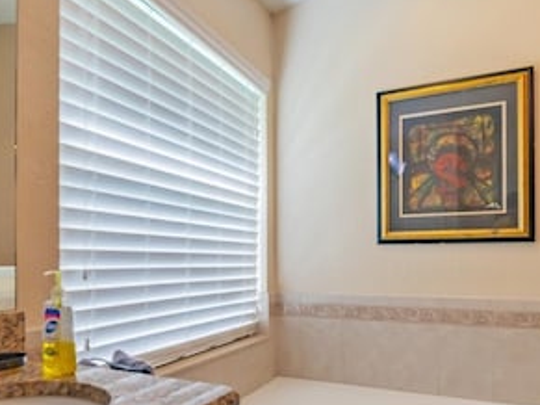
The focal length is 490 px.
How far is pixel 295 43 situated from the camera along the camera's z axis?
272 centimetres

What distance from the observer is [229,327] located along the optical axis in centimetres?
220

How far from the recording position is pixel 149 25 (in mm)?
1757

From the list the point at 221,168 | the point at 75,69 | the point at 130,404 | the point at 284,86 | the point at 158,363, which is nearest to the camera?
the point at 130,404

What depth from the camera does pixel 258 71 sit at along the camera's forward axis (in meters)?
2.54

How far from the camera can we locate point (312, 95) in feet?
8.69

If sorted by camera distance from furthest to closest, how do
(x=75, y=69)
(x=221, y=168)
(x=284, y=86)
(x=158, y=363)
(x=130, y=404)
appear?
(x=284, y=86), (x=221, y=168), (x=158, y=363), (x=75, y=69), (x=130, y=404)

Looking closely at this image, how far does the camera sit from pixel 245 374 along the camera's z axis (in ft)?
7.26

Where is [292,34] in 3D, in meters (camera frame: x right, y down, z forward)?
(0.09, -0.87, 2.73)

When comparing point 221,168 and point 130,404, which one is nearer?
point 130,404

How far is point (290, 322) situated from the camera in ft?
8.38

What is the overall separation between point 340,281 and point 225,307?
2.03 ft

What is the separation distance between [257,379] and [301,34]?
5.85 feet

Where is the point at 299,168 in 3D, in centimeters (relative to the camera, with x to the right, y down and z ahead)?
(14, -17, 264)

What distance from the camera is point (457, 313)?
2271mm

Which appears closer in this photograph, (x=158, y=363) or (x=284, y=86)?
(x=158, y=363)

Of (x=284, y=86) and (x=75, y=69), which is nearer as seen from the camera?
(x=75, y=69)

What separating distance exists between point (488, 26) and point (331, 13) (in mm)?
724

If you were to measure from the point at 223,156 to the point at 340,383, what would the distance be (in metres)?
1.25

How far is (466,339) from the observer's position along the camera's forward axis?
2.24 metres

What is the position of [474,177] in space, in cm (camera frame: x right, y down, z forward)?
(88, -9, 231)

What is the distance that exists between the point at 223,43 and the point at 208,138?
42 cm

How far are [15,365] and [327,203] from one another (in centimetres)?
181
